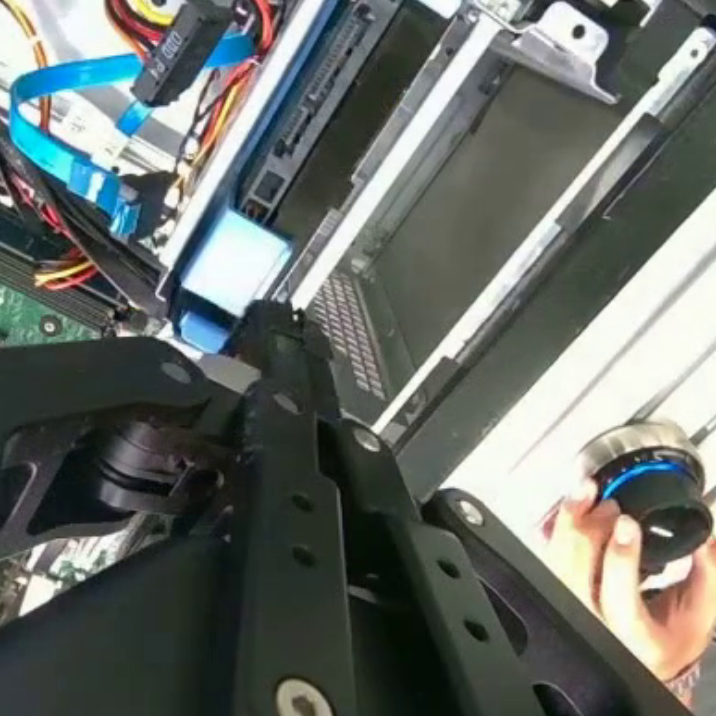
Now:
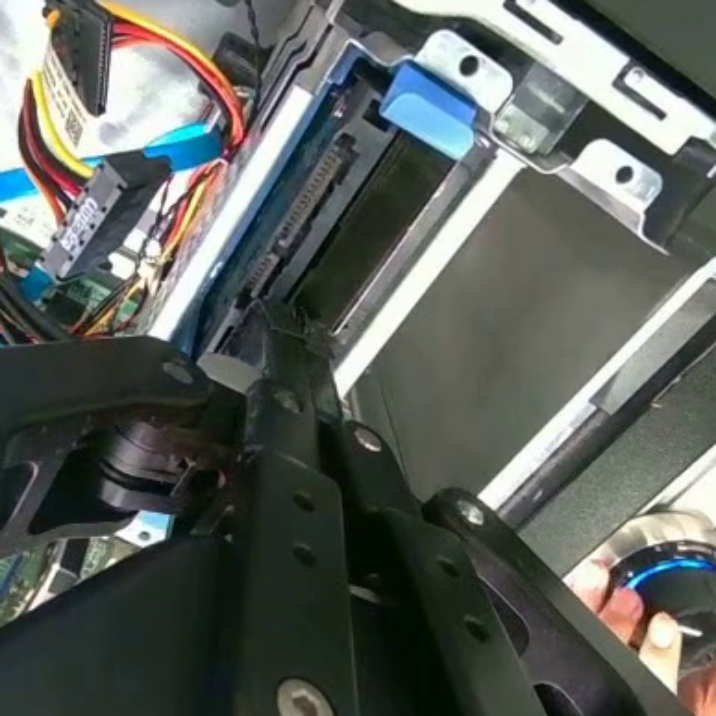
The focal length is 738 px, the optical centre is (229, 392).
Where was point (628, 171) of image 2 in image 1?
[581, 28]
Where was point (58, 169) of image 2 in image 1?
[140, 22]
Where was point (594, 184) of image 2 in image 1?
[556, 40]
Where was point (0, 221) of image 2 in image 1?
[56, 127]
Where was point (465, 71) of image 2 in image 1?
out of view
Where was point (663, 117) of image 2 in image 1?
out of view
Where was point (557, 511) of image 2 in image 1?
[531, 316]
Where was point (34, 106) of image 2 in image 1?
out of view
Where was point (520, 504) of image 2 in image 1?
[502, 314]
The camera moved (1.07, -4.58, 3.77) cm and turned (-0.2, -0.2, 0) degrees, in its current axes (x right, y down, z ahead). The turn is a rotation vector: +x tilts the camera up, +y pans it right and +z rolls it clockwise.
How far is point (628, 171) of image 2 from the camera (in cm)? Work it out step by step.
Match in image 1: (581, 28)
Lens distortion: small
With the camera's turn undone = (581, 28) rotated by (0.2, 0.2, 0) degrees = (585, 24)
Parallax in y = 24 - 171 = -147 px
Pixels from centre = 24 - 392 = -368 px
Depth = (focal length * move down - pixels from centre * move ahead) / parallax = (738 * (-4.58) - (-368) * 3.77) / (-147) = (-3380.04 - (-1387.36)) / (-147) = -1992.68 / (-147) = 13.6 cm
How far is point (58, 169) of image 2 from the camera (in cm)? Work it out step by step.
Match in image 1: (140, 22)
Lens distortion: small
With the camera's turn undone = (140, 22) rotated by (0.2, 0.2, 0) degrees = (142, 19)
Parallax in y = 19 - 169 = -150 px
Pixels from centre = 19 - 392 = -373 px
Depth = (focal length * move down - pixels from centre * move ahead) / parallax = (738 * (-4.58) - (-373) * 3.77) / (-150) = (-3380.04 - (-1406.21)) / (-150) = -1973.83 / (-150) = 13.2 cm
